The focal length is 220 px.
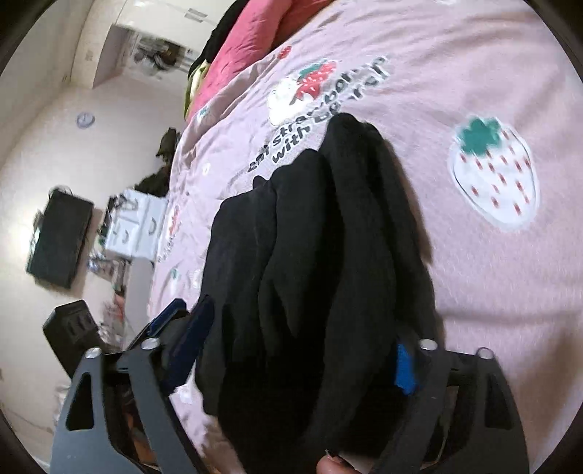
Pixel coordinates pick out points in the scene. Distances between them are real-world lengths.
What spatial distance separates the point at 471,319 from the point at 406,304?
42mm

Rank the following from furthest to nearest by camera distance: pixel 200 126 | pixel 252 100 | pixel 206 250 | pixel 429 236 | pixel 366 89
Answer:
1. pixel 200 126
2. pixel 252 100
3. pixel 206 250
4. pixel 366 89
5. pixel 429 236

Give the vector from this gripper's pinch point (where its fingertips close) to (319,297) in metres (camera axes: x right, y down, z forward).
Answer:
(0.013, -0.009, -0.025)

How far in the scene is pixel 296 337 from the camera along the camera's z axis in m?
0.104

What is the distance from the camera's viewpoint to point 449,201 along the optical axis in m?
0.112

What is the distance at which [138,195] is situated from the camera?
4.928ft

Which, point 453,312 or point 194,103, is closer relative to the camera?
point 453,312

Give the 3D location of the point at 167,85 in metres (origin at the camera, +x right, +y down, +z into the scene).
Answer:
(-1.811, -2.279, 2.348)

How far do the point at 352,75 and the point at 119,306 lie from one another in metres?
1.885

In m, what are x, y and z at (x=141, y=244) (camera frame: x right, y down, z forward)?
(-1.119, 0.036, 1.421)

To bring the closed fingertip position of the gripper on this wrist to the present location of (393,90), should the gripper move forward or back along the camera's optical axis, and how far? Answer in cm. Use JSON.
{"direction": "forward", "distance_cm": 2.7}

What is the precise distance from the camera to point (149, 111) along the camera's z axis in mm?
2140

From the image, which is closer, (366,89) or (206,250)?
(366,89)

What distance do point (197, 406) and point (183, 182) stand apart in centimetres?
64.3

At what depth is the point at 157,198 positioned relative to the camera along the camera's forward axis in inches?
63.54

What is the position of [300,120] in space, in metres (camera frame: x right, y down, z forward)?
(0.014, -0.159, 0.268)

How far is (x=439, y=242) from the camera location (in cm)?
11.2

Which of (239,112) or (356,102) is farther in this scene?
(239,112)

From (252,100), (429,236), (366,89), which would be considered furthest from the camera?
(252,100)

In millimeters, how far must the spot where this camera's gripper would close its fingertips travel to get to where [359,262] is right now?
51

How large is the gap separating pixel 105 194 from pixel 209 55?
1666mm

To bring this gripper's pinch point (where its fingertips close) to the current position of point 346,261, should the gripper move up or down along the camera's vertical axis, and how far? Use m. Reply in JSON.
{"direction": "up", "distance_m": 0.026}

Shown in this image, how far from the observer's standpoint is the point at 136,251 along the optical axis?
4.504 ft

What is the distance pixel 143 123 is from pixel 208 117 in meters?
2.406

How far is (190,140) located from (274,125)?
0.422 metres

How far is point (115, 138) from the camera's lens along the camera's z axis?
1732 mm

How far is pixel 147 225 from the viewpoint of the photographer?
1.494 metres
